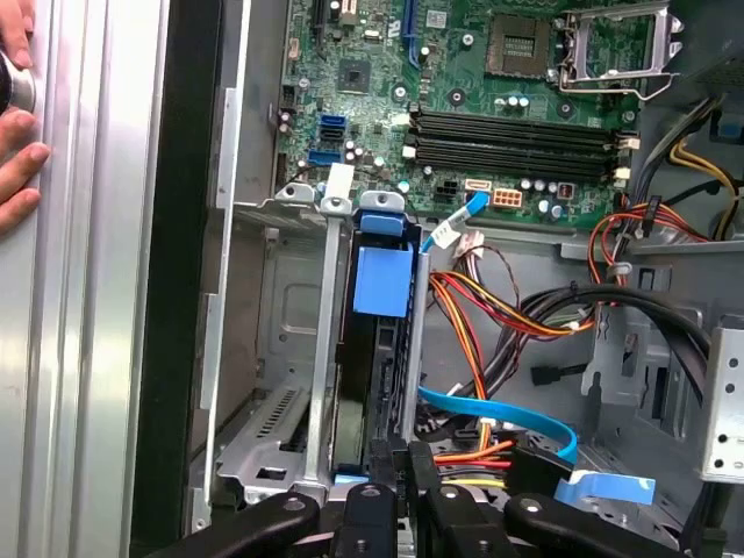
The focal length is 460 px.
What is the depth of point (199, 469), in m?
0.176
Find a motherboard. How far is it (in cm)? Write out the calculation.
Pixel: (435, 95)
Opposite edges: (279, 108), (636, 115)
Apparent size = √((636 - 279)² + (115 - 108)²) = 357 px
Actual size ≈ 24.4 cm
Distance = focal length · actual size / apparent size = 460 · 24.4 / 357 = 31.4 cm
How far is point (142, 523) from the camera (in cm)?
17.1
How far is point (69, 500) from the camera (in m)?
0.353
